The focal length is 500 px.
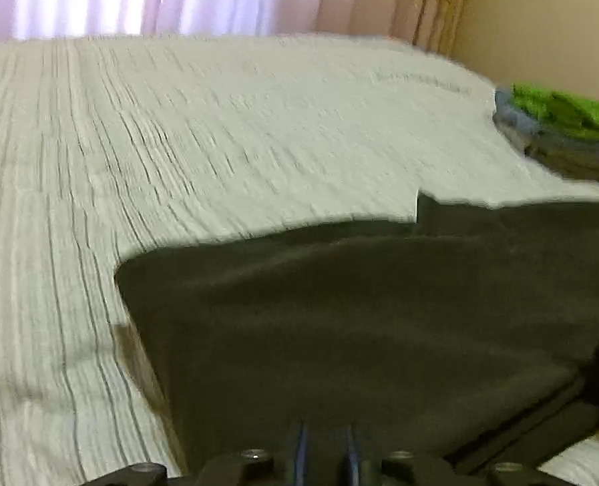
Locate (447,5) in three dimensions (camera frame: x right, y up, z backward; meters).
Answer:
(0.713, 1.219, -2.239)

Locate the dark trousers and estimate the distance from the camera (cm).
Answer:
(372, 320), 26.2 cm

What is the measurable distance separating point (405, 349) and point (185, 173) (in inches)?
13.38

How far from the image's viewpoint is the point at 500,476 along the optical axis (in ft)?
0.26

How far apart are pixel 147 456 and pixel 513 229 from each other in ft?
1.17

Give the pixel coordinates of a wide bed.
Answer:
(5, 186)

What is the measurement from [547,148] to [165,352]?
2.631ft

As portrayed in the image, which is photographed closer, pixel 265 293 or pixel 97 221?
pixel 265 293

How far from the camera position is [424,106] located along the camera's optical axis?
0.96 meters

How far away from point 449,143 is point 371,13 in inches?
63.99

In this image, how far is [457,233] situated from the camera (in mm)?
387

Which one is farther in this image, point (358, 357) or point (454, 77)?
point (454, 77)

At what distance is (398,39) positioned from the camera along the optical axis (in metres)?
2.25

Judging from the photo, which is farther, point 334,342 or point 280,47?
point 280,47

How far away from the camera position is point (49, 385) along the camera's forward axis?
218 millimetres

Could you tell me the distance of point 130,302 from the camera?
252mm

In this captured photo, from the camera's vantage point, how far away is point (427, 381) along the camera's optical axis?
227 millimetres

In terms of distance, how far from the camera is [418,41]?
90.42 inches

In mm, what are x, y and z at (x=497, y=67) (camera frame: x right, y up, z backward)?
(944, 891, -2220)
